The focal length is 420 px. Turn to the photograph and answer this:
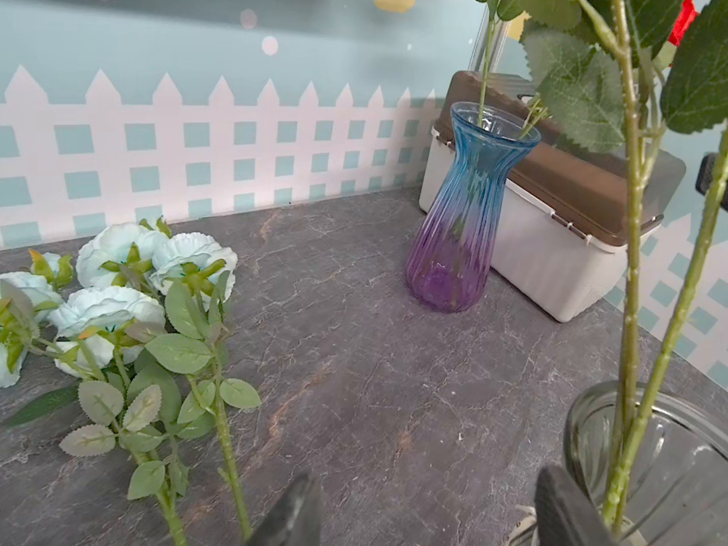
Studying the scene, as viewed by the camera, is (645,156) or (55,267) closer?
(645,156)

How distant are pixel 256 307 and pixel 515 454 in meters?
0.301

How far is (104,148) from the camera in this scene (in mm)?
516

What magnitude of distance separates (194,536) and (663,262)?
2.137ft

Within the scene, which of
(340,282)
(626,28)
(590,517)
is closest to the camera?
(590,517)

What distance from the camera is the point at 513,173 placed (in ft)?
1.799

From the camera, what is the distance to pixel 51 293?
37.8cm

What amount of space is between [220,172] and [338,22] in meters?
0.251

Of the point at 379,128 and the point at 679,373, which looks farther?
the point at 379,128

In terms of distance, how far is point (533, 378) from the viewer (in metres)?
0.470

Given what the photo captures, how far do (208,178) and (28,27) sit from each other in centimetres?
21.9

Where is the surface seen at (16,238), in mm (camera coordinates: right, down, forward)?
(-368, -37, 520)

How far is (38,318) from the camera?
36.4 cm

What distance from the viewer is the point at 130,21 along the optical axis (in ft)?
1.521

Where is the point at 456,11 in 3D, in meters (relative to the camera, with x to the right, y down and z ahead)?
(0.159, -0.413, 0.681)

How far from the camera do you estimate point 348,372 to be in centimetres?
43.7

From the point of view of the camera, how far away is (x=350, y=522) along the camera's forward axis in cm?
33.0

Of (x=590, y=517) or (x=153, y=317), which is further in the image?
(x=153, y=317)

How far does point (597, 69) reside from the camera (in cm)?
14.1

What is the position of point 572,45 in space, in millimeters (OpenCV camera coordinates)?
(76, -78, 142)

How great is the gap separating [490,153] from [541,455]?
284mm

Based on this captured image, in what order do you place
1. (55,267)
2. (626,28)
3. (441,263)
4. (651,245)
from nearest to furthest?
(626,28) → (55,267) → (441,263) → (651,245)

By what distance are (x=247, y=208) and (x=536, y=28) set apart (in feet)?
1.855
